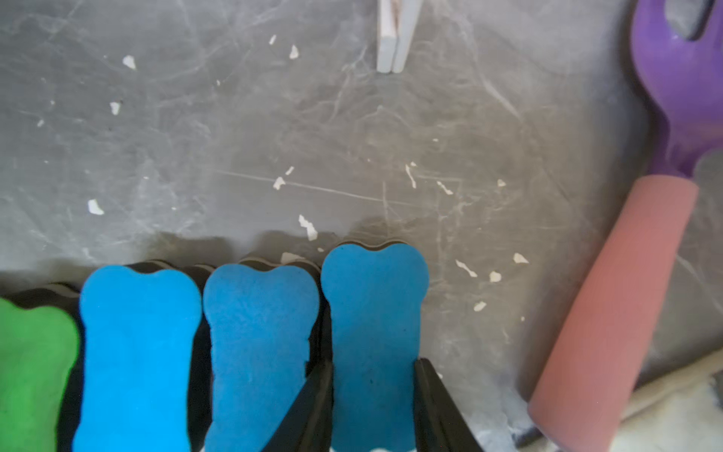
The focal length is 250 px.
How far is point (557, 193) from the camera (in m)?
0.11
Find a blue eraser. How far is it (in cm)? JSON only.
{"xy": [374, 313], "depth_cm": 8.7}
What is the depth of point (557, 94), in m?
0.11
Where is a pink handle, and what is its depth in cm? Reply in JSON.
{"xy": [609, 313], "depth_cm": 9.5}
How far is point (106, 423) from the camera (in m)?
0.09
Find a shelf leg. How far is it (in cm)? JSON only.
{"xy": [393, 35], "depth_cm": 8.8}
